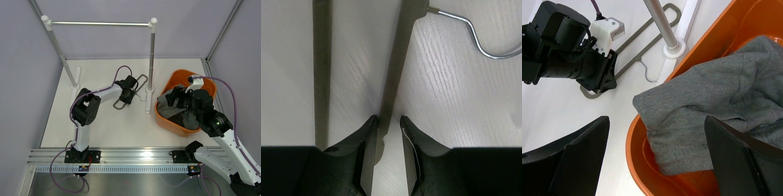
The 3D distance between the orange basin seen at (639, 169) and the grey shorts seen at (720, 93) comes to 15 cm.
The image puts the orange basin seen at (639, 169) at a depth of 26 cm.
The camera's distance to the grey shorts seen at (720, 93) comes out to 24 cm.
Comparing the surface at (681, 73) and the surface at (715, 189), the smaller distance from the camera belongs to the surface at (681, 73).
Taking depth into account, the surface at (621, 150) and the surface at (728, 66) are 31 cm apart.
